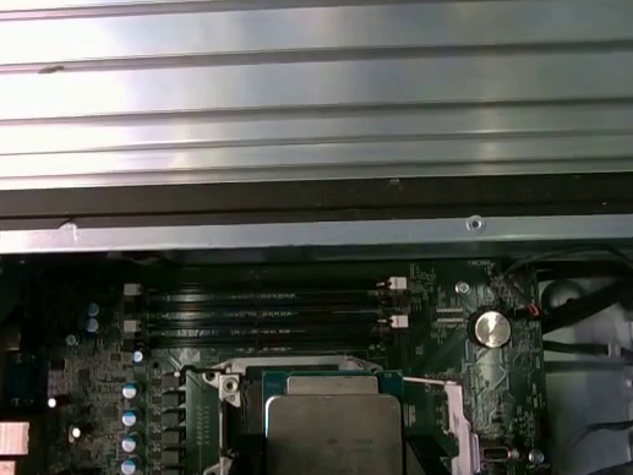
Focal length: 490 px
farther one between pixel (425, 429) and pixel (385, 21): pixel (385, 21)
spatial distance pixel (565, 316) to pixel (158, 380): 24.1 centimeters
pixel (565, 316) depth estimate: 29.0 centimeters
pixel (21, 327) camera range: 25.8 centimeters
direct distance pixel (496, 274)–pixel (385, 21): 18.1 centimeters
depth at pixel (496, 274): 28.4 centimeters
